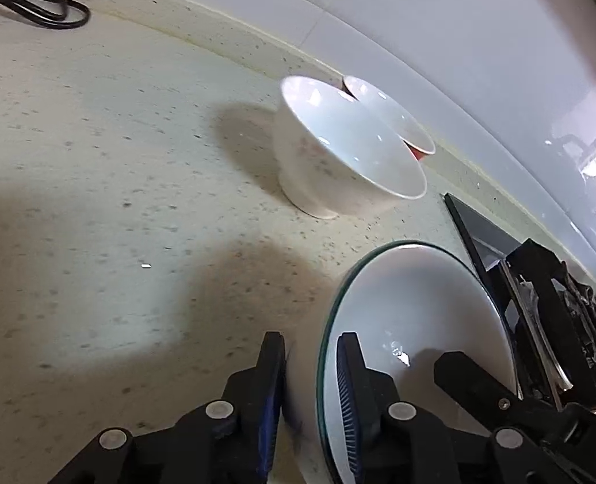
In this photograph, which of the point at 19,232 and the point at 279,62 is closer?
the point at 19,232

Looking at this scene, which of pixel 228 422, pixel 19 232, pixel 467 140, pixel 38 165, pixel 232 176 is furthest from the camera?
pixel 467 140

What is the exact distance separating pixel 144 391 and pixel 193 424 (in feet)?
0.186

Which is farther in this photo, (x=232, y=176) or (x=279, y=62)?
(x=279, y=62)

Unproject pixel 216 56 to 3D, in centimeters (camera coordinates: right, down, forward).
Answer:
(-8.5, -19.0, 32.3)

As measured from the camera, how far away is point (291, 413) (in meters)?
0.088

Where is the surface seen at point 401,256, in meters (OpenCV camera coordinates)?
(0.039, 0.005, 0.132)

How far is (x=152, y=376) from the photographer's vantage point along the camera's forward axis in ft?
0.389

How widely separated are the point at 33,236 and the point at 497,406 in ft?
0.677

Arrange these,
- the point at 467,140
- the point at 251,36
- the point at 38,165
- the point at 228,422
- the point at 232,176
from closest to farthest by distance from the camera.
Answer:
the point at 228,422, the point at 38,165, the point at 232,176, the point at 251,36, the point at 467,140

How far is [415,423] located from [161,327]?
0.104 meters

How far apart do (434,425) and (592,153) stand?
2.168ft

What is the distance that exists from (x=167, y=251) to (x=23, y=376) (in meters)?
0.087

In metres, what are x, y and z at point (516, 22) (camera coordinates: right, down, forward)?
(0.262, -0.270, 0.311)

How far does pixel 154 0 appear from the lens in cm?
27.6

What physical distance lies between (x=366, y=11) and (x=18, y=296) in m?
0.384

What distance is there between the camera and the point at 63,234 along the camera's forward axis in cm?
13.1

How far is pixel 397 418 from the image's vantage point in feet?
0.231

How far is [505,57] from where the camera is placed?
349mm

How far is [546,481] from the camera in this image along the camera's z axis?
0.043m

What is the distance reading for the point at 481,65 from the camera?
360mm

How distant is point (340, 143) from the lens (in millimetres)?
260

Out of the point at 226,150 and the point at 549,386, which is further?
the point at 549,386
